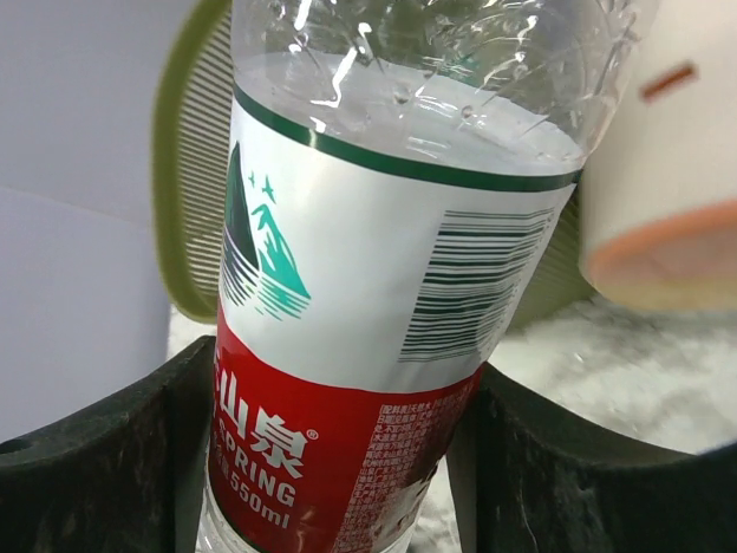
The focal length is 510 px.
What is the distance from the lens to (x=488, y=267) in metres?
0.078

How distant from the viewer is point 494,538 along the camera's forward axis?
0.089 metres

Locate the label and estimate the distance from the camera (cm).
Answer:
(365, 288), 7.5 cm

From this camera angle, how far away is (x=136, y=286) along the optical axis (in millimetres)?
880

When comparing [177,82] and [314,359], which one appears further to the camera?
[177,82]

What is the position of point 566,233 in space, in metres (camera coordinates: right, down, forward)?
(0.118, -0.026, 0.310)

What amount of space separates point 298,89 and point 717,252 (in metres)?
0.206

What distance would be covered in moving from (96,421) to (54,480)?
0.025 metres

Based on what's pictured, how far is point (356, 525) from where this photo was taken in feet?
0.333

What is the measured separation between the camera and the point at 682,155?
193 millimetres

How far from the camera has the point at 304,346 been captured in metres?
0.082

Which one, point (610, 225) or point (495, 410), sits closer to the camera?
point (495, 410)

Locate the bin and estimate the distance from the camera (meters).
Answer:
[182, 170], 0.358 meters

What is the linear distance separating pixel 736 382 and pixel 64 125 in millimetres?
734

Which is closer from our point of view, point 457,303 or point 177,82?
point 457,303

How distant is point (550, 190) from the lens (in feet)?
0.249

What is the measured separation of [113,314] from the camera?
0.841m

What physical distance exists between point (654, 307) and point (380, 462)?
27.7 centimetres

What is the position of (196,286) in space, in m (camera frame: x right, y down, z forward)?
(-0.107, 0.006, 0.315)
